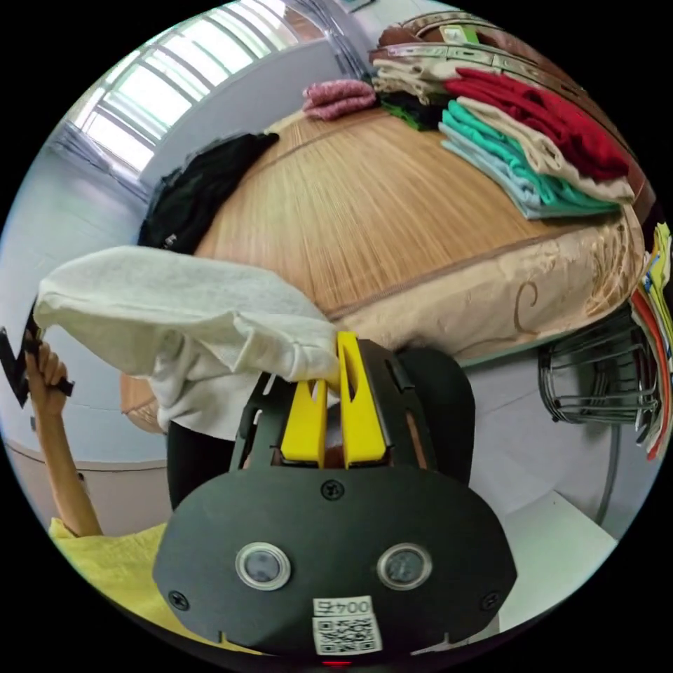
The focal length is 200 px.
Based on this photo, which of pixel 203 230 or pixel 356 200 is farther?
pixel 203 230

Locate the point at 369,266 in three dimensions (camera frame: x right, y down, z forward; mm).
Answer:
(56, -117, 293)

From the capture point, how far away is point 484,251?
22.4 cm

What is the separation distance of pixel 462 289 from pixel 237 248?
1.735 ft

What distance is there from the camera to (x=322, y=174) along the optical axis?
41.9 centimetres

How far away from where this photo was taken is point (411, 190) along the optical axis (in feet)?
0.992

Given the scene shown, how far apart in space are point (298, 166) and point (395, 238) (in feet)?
1.643

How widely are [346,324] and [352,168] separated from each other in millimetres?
427

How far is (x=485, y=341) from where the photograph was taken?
0.924 feet

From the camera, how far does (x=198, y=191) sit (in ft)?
1.862

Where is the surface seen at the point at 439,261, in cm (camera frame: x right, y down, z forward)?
(15.6, -11.7, 25.1)

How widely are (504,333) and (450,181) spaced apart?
311 millimetres

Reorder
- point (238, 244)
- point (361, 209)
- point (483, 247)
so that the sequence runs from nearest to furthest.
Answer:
point (483, 247) → point (361, 209) → point (238, 244)

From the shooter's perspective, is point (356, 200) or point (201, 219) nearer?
point (356, 200)

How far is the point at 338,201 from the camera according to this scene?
36.3cm

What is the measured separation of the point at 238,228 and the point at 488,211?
0.632m

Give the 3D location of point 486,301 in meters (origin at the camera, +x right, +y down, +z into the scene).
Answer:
(0.216, -0.055, 0.225)

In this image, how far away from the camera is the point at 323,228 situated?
35.4cm

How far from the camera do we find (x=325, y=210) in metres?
0.368

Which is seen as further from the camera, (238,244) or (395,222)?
(238,244)

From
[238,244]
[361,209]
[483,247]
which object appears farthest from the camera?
[238,244]

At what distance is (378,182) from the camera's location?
33.9cm

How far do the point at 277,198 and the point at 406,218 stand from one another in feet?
1.264
